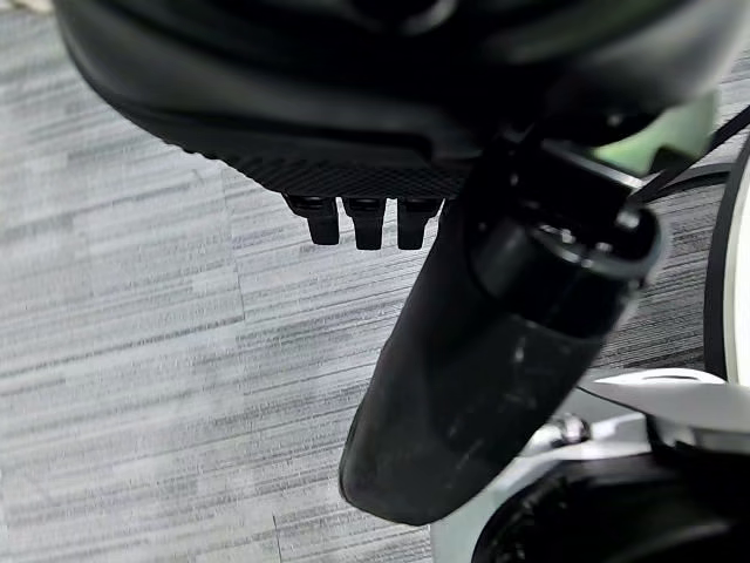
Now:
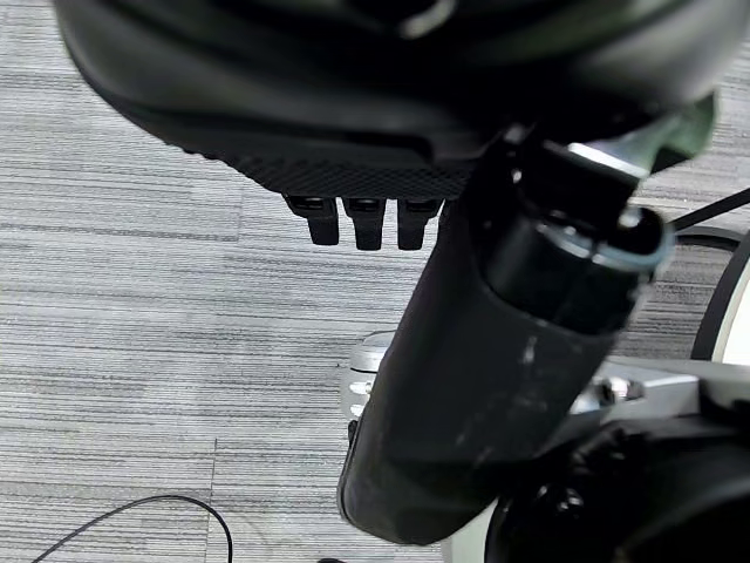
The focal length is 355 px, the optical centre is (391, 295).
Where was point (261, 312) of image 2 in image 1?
[284, 380]
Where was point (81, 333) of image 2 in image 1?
[128, 446]
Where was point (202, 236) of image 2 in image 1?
[211, 324]
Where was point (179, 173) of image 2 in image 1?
[177, 272]
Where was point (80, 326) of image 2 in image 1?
[125, 440]
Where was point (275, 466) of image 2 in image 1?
[336, 528]
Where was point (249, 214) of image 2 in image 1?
[249, 290]
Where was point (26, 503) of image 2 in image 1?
out of view
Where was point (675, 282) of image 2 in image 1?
[684, 231]
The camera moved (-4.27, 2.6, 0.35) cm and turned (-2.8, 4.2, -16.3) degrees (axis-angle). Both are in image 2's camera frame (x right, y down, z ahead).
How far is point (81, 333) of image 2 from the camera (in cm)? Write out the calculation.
Same point in image 1: (128, 446)
Lens distortion: small
Corrected for the turn = (128, 446) rotated by (2.8, -4.2, 16.3) degrees = (58, 348)
Disparity in x = 58 − 81 = -23 px
Pixels from centre = 58 − 391 = -333 px
Depth = (focal length × move right − pixels from centre × move ahead) ÷ disparity = (355 × (-4.27) − (-333) × 0.35) ÷ (-23) = (-1515.85 − (-116.55)) ÷ (-23) = -1399.3 ÷ (-23) = 60.8 cm
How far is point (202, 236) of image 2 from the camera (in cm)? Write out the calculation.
Same point in image 1: (211, 324)
Lens distortion: small
Corrected for the turn = (211, 324) rotated by (2.8, -4.2, 16.3) degrees = (179, 250)
Disparity in x = 179 − 202 = -23 px
Pixels from centre = 179 − 391 = -212 px
Depth = (focal length × move right − pixels from centre × move ahead) ÷ disparity = (355 × (-4.27) − (-212) × 0.35) ÷ (-23) = (-1515.85 − (-74.2)) ÷ (-23) = -1441.65 ÷ (-23) = 62.7 cm
